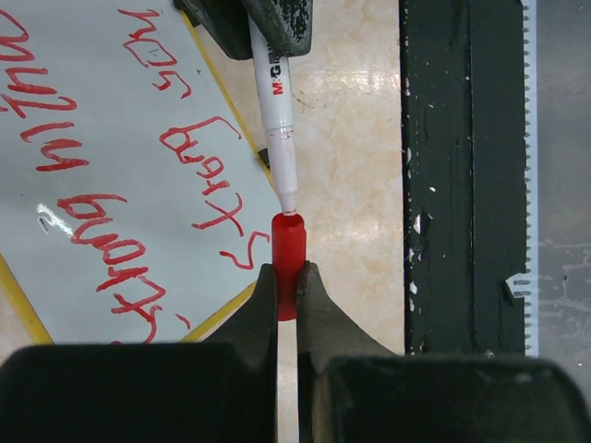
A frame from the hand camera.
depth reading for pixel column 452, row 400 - 0.03 meters
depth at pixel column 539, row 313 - 0.39 meters
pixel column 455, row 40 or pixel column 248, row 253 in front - pixel column 248, row 253
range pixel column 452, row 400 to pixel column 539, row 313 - 0.43 meters
